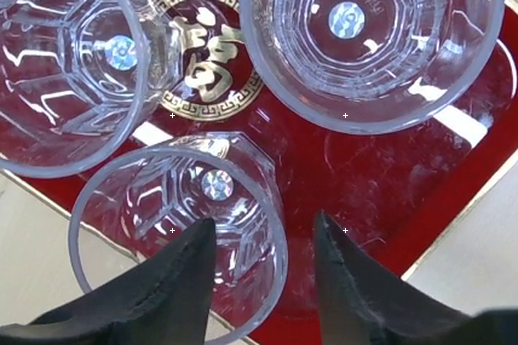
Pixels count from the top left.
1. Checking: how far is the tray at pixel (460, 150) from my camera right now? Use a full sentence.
The camera is separated from the tray at pixel (460, 150) by 19.2 centimetres.
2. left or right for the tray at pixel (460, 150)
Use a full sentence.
From the hand's current position, the tray at pixel (460, 150) is to the right.
